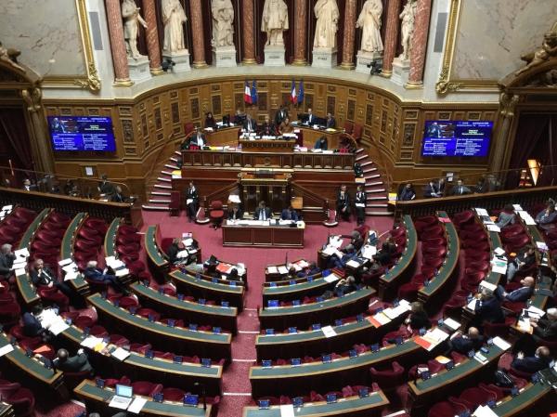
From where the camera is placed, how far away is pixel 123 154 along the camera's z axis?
17.6 m

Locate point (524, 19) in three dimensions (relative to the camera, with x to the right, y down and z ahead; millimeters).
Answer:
(7482, -5742, 14938)

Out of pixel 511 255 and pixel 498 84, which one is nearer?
pixel 511 255

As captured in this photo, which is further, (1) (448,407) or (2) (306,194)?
(2) (306,194)

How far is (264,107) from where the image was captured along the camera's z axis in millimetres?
21359

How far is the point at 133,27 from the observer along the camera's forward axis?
57.8 feet

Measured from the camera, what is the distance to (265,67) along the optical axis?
21.2 metres

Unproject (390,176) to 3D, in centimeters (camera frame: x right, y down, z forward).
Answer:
(407, -115, 1783)

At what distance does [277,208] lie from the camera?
17.3 meters

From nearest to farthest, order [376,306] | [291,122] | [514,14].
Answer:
[376,306], [514,14], [291,122]

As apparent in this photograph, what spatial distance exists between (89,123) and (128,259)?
6.07 m

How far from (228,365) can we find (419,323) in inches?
157

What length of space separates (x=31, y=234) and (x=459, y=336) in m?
11.5

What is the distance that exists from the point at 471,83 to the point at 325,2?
7475 millimetres

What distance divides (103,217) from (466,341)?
11.4 metres

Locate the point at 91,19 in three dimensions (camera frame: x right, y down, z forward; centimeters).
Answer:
(-597, -601, 1563)

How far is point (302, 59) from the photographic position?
21.2 meters

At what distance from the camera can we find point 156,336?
9.95m

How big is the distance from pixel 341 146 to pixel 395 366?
11.2m

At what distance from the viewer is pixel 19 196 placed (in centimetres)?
1597

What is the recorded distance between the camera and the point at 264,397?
890cm

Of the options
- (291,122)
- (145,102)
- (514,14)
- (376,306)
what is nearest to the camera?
(376,306)

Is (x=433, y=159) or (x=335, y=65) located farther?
(x=335, y=65)
